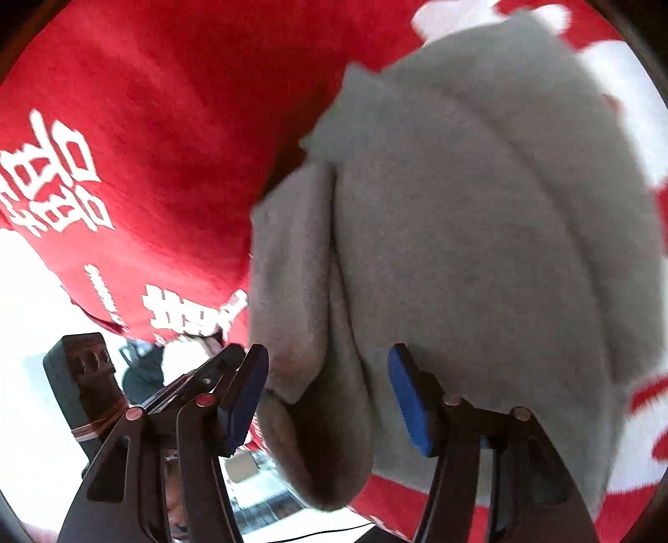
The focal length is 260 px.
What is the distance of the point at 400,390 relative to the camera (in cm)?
9.8

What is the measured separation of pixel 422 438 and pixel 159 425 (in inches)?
3.50

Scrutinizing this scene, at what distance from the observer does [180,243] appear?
30.6cm

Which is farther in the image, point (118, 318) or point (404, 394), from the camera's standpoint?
point (118, 318)

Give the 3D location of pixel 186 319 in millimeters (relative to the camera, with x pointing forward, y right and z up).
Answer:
(682, -428, -108)

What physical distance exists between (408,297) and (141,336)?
1.05m

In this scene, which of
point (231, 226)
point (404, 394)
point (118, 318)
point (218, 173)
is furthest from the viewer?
point (118, 318)

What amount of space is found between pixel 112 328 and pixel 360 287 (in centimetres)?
93.4

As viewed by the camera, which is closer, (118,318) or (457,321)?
(457,321)

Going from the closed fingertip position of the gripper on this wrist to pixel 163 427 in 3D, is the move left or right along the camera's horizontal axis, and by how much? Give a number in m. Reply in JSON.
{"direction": "left", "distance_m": 0.058}

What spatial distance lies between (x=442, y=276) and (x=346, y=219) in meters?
0.08

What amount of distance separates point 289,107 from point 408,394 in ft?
0.71

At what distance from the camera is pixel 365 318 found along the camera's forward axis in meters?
0.15

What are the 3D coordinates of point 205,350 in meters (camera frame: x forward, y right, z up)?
(0.827, -0.446, -0.240)

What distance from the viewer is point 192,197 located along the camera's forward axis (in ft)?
0.78

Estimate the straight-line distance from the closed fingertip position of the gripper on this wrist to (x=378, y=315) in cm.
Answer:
3.7

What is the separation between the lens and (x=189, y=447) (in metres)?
0.05

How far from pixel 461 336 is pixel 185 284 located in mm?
512

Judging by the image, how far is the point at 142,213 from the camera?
23.7 centimetres

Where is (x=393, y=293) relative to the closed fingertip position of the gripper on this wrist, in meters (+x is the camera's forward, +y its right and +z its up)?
(0.011, 0.034, 0.031)

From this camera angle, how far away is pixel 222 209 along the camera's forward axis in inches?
10.64

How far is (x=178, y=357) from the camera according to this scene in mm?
799

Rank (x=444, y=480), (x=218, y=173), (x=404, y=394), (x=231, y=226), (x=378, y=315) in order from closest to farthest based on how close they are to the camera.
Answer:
1. (x=444, y=480)
2. (x=404, y=394)
3. (x=378, y=315)
4. (x=218, y=173)
5. (x=231, y=226)

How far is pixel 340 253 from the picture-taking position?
0.573 ft

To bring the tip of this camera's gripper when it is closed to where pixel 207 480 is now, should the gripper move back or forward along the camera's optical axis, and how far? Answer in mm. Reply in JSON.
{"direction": "back", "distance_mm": 85}

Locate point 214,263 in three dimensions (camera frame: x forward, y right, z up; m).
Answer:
(0.381, -0.184, 0.032)

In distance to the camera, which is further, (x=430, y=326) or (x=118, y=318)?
(x=118, y=318)
